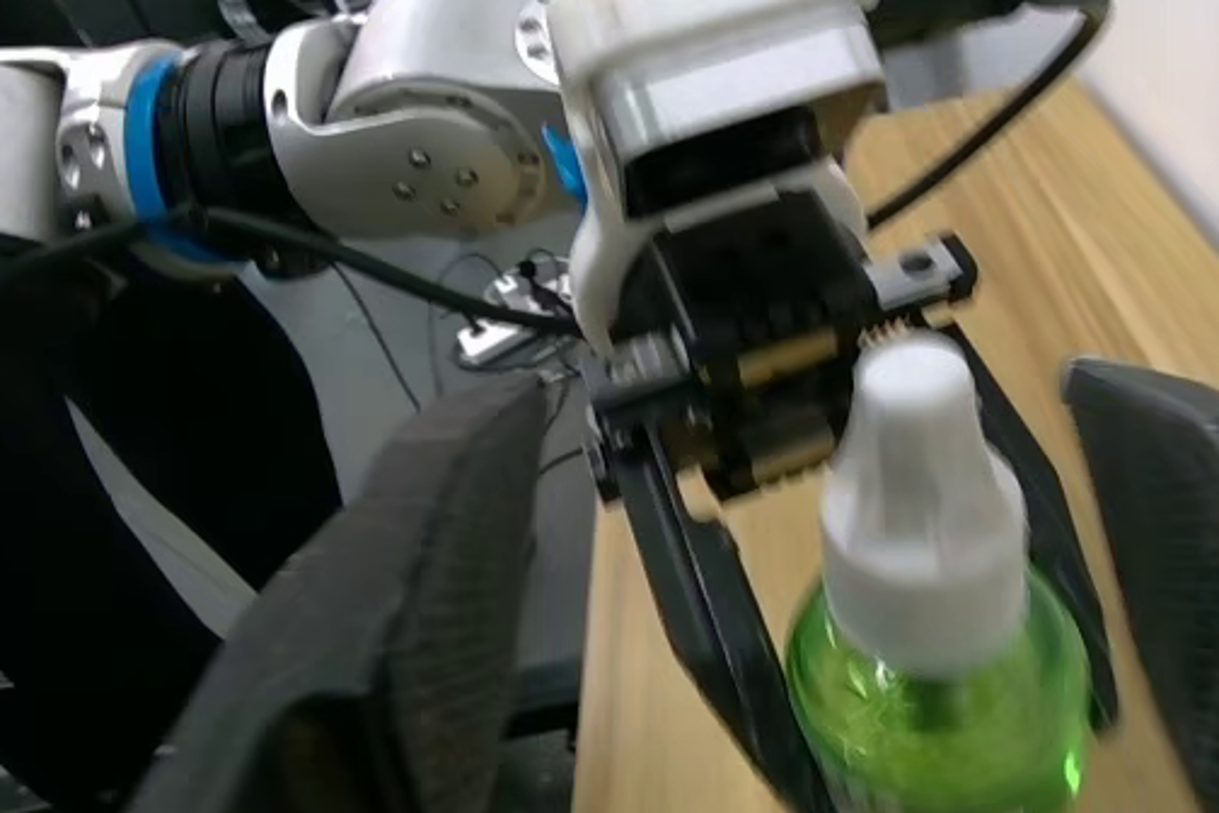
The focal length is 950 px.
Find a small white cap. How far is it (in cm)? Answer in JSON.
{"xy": [920, 504], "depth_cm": 10.5}
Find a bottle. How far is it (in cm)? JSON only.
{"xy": [937, 669], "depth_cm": 11.9}
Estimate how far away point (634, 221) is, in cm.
16.2
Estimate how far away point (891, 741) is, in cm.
12.3
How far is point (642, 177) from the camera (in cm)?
14.5
